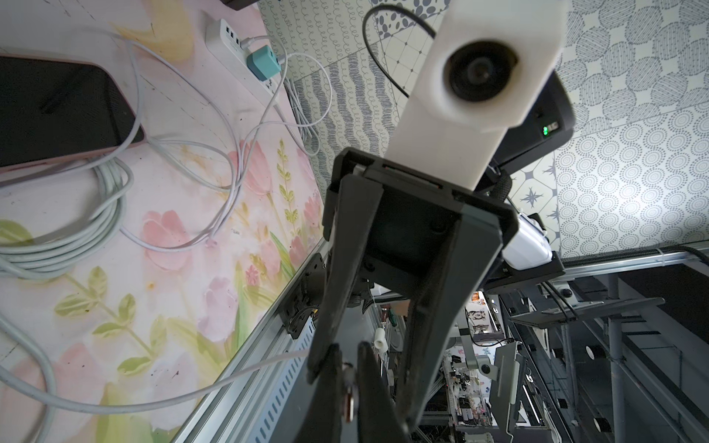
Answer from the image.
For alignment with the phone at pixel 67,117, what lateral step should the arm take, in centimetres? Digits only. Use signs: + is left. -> 23.2
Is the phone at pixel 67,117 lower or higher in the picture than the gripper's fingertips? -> higher
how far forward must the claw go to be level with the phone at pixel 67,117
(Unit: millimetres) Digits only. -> 154
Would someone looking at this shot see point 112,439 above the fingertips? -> no
